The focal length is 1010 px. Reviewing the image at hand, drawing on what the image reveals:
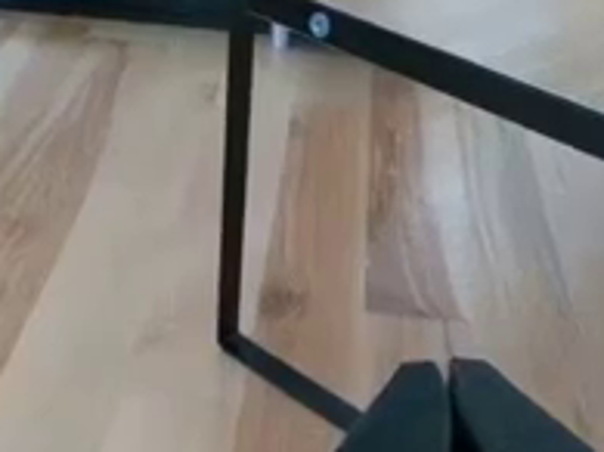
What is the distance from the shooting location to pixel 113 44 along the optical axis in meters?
0.63

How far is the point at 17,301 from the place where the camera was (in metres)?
0.40

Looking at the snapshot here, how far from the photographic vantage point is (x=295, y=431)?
35.2 cm

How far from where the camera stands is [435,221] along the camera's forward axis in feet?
1.56

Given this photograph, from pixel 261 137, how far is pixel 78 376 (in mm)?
206

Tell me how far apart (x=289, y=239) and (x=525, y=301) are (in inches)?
4.24

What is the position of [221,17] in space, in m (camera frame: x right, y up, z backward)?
(-0.052, 0.136, -0.659)

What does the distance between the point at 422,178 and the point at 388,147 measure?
3.6cm

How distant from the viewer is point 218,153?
518 mm

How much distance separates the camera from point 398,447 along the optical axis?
0.08m

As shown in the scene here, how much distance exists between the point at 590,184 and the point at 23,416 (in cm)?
31.0

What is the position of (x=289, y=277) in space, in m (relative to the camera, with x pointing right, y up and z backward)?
(-0.005, -0.022, -0.431)

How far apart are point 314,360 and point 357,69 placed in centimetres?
28.1

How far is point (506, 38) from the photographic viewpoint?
28.1 cm

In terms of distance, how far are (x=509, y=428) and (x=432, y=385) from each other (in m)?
0.01

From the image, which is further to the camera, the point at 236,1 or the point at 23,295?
the point at 23,295

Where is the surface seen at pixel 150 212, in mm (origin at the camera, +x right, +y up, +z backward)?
(-70, 6, -467)

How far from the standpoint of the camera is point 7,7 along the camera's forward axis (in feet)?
2.18

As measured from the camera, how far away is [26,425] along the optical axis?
346 mm
